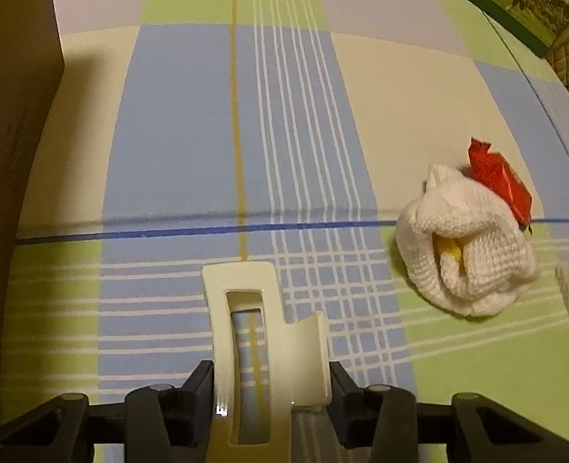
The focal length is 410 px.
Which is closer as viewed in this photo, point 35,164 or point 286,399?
point 286,399

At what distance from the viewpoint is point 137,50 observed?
24.4cm

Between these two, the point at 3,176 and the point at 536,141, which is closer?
the point at 3,176

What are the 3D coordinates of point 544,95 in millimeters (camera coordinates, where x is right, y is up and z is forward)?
(267, 147, 339)

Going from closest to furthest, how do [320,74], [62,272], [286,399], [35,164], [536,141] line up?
[286,399] → [62,272] → [35,164] → [320,74] → [536,141]

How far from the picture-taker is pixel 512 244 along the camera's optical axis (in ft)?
0.531

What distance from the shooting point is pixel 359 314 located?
0.188m

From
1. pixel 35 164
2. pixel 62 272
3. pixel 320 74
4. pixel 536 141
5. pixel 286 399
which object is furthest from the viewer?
pixel 536 141

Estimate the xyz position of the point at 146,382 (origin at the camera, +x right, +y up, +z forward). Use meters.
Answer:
(-0.058, -0.062, 0.153)

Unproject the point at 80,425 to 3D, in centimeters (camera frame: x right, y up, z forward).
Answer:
(-4.5, -4.1, 7.3)

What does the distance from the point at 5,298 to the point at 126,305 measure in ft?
0.200

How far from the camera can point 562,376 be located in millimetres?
194

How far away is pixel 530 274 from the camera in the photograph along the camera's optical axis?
6.75 inches

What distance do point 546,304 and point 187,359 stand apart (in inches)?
8.49

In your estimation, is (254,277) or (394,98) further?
(394,98)

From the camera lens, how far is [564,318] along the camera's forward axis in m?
0.215

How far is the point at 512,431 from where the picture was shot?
71 mm

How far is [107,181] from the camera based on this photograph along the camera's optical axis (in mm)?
194

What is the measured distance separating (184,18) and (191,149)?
0.132 m

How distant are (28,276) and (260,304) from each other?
0.112m

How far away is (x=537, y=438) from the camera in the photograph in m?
0.064

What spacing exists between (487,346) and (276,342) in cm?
12.4

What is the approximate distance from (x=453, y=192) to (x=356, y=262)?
61 mm
